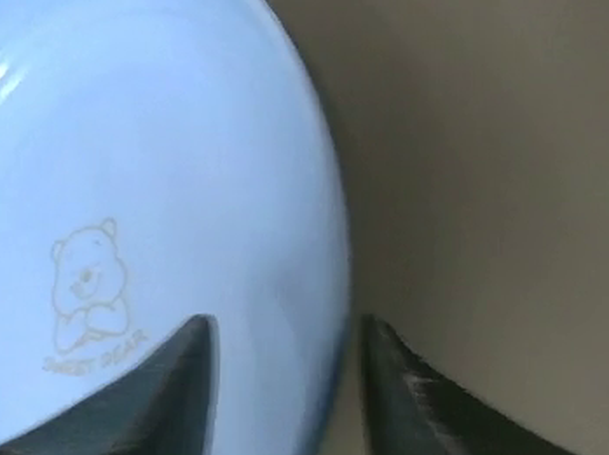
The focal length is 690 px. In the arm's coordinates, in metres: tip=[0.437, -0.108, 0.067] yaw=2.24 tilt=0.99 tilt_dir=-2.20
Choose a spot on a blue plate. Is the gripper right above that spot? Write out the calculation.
Blue plate: pixel (105, 168)
Where the gripper would land: (313, 324)
Error right in the image ≈ -0.064 m
Error up in the image ≈ 0.042 m
Image right, in the arm's axes = (cos(yaw), sin(yaw)) = (cos(2.24), sin(2.24)) = (-0.620, 0.784)
Image up, in the arm's axes = (-sin(yaw), cos(yaw)) = (-0.784, -0.620)
Move = error right · image right + error up · image up = -0.064 · (-0.620, 0.784) + 0.042 · (-0.784, -0.620) = (0.007, -0.076) m
Goal = tip + move = (0.437, -0.108) + (0.007, -0.076) = (0.444, -0.184) m
Length of the move = √(0.007² + (-0.076)²) = 0.076 m
Lined up (within 0.02 m)? 0.076 ≥ 0.02, so no
